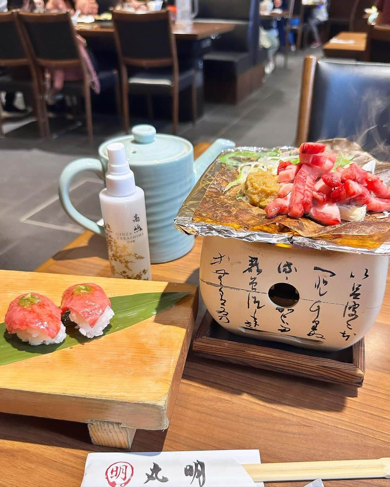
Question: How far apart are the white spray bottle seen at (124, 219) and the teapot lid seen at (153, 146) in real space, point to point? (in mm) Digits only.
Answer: 100

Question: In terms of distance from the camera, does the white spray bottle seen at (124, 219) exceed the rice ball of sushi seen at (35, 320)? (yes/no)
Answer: yes

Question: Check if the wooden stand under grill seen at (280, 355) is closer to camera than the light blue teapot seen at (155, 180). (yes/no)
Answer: yes

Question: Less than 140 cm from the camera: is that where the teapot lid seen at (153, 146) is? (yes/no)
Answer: yes

